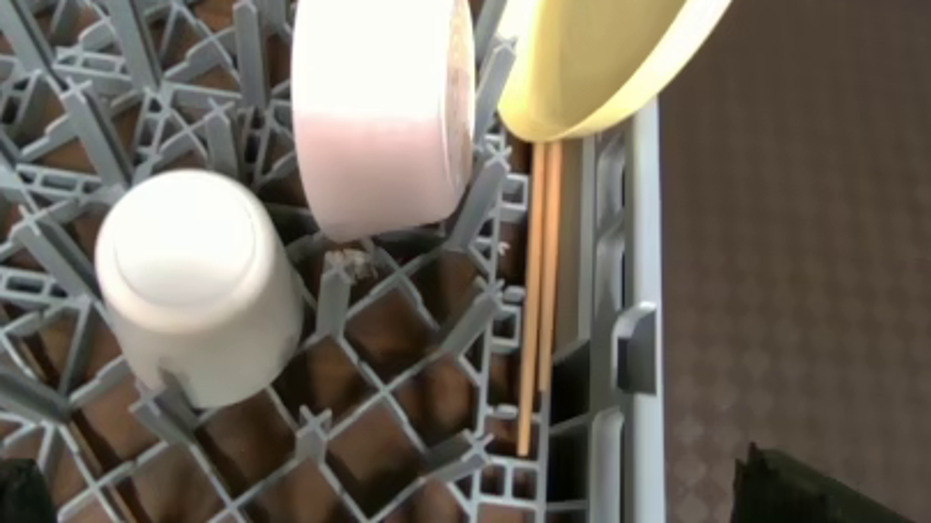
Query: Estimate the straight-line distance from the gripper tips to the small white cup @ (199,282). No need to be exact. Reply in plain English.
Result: The small white cup @ (199,282) sits 15 centimeters from the gripper's fingertips.
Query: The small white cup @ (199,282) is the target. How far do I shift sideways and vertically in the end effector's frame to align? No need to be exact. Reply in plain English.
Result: In the gripper's frame, pointing the fingers straight at the small white cup @ (199,282) calls for a shift of 6 centimeters left and 4 centimeters down.
